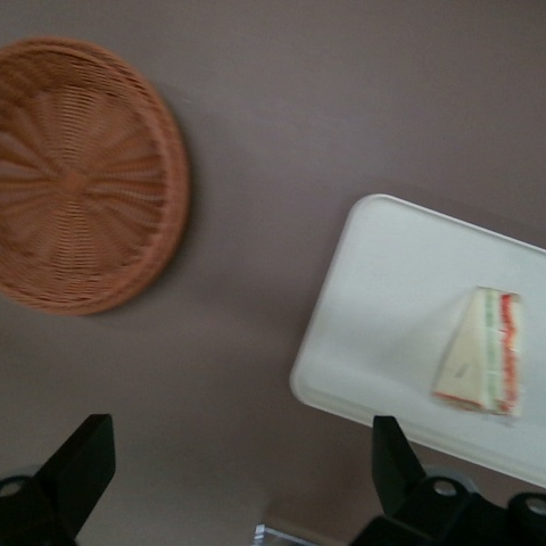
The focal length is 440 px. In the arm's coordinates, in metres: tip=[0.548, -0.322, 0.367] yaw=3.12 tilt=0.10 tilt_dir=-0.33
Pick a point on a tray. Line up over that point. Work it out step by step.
Tray: at (389, 297)
Going straight down, the gripper lands at: (295, 281)
Offset right in the image: about 0.109 m
Offset up in the image: about -0.020 m
Image right, in the arm's axes = (cos(yaw), sin(yaw)) = (cos(3.12), sin(3.12)) = (-1.000, 0.022)
Image up, in the arm's axes = (-sin(yaw), cos(yaw)) = (-0.022, -1.000)
Move = offset right * image right + offset up * image up = 0.109 * (-1.000, 0.022) + (-0.020) * (-0.022, -1.000) = (-0.109, 0.022) m
New position = tip + move = (0.548, -0.322) + (-0.109, 0.022) = (0.439, -0.300) m
Length of the move = sqrt((-0.109)^2 + 0.022^2) = 0.111 m
Lined up before moving (within 0.02 m)? 0.111 >= 0.02, so no
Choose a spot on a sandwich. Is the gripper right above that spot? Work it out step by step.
Sandwich: at (481, 353)
Going straight down, the gripper lands at: (295, 281)
Offset right in the image: about 0.216 m
Offset up in the image: about -0.084 m
Image right, in the arm's axes = (cos(yaw), sin(yaw)) = (cos(3.12), sin(3.12)) = (-1.000, 0.022)
Image up, in the arm's axes = (-sin(yaw), cos(yaw)) = (-0.022, -1.000)
Move = offset right * image right + offset up * image up = 0.216 * (-1.000, 0.022) + (-0.084) * (-0.022, -1.000) = (-0.214, 0.089) m
New position = tip + move = (0.548, -0.322) + (-0.214, 0.089) = (0.334, -0.233) m
Length of the move = sqrt((-0.214)^2 + 0.089^2) = 0.232 m
Lined up (within 0.02 m)? 0.232 >= 0.02, so no
